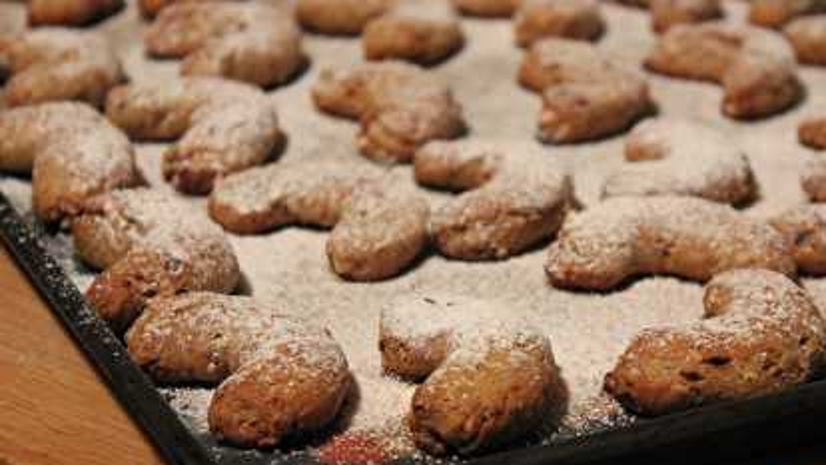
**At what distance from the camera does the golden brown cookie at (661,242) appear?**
585 mm

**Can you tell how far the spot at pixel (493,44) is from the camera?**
738 mm

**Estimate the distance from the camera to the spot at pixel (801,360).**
524 mm

